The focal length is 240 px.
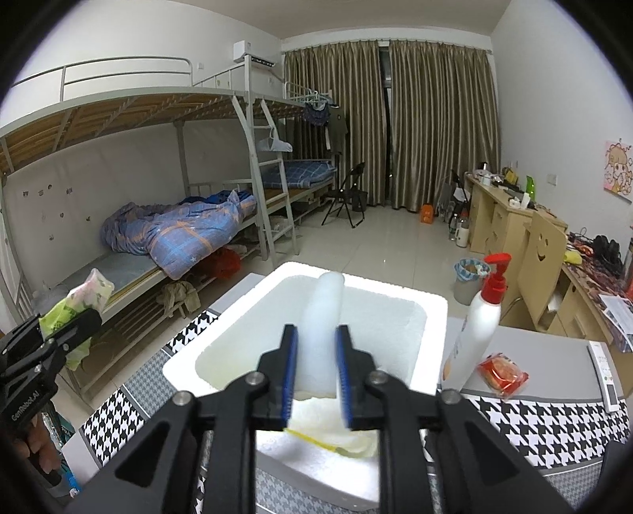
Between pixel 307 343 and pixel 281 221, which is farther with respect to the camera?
pixel 281 221

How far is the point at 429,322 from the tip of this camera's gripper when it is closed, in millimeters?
100

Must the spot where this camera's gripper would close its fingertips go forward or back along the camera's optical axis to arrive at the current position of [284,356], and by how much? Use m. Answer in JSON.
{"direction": "back", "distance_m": 0.038}

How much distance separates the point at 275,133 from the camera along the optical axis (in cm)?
179.8

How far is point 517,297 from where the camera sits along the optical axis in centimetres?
102.1

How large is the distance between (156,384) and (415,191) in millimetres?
3644

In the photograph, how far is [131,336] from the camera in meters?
1.223

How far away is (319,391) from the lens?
0.108 metres

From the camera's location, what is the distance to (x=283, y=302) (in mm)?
243

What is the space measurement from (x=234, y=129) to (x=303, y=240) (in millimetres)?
1789

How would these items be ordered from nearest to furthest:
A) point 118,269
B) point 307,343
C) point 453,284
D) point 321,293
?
point 307,343
point 321,293
point 118,269
point 453,284

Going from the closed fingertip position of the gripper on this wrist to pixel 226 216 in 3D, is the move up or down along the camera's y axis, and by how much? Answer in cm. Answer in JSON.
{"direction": "up", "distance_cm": 37.2}

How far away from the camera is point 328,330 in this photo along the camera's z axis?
0.413 ft

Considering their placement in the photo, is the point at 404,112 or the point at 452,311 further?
the point at 404,112

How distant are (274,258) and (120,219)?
1.365m

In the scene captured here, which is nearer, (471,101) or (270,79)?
(471,101)

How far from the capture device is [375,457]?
92mm

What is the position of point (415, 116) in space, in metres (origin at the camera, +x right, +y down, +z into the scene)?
(1.401, -2.165, 2.738)

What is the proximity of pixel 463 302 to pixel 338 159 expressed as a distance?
289.9 cm

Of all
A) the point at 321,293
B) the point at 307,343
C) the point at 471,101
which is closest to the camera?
the point at 307,343

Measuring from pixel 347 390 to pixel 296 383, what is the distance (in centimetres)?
4.5

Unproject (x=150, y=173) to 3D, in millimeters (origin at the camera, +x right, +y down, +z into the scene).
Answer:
(-1589, -914, 1786)

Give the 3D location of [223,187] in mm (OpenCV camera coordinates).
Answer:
(-967, -846, 2269)

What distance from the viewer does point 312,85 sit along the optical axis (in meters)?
3.048

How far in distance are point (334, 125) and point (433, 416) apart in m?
3.586

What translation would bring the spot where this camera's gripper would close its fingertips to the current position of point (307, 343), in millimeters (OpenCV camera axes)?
(-6, 2, -7)

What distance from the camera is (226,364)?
0.181 meters
